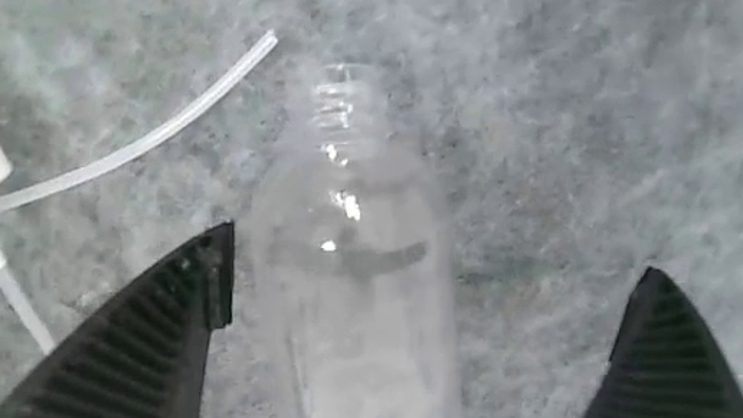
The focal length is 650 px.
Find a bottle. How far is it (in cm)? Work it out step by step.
Position in the image: (346, 227)
Opposite edges: (258, 289), (451, 272)
Span in the image = sqrt((451 - 258)^2 + (289 - 272)^2) = 194 px
Physical span ≈ 5.1 cm
Distance from the camera = focal length * physical span / span in the image = 650 * 5.1 / 194 = 17.1 cm
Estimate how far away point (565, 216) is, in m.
0.171
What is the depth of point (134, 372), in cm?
9.4
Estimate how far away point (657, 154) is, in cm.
16.9
